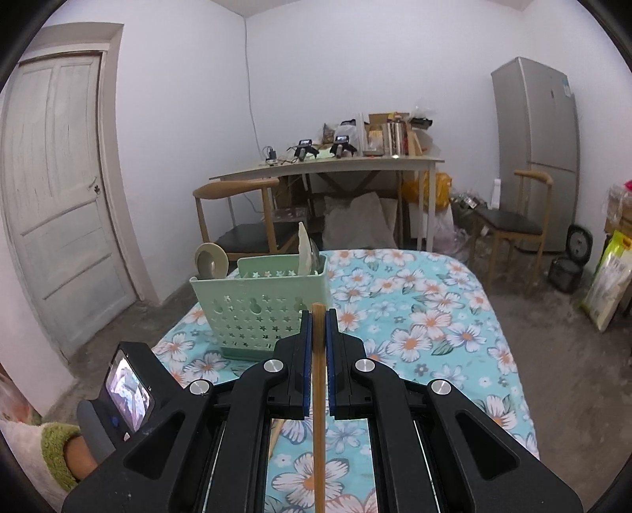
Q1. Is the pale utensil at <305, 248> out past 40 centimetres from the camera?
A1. no

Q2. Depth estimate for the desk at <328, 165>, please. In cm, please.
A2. Along the camera's viewing axis, the desk at <328, 165> is 103.8 centimetres out.

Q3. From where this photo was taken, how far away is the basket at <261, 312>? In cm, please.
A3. The basket at <261, 312> sits 29.1 centimetres from the camera.

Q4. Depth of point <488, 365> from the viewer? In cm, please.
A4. The range from the camera to point <488, 365> is 24.4 centimetres.

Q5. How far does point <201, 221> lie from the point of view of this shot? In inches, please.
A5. Measured from the camera, point <201, 221> is 39.0 inches away.

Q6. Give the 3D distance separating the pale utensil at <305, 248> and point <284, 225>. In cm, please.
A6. The distance of the pale utensil at <305, 248> from point <284, 225> is about 96.7 centimetres.

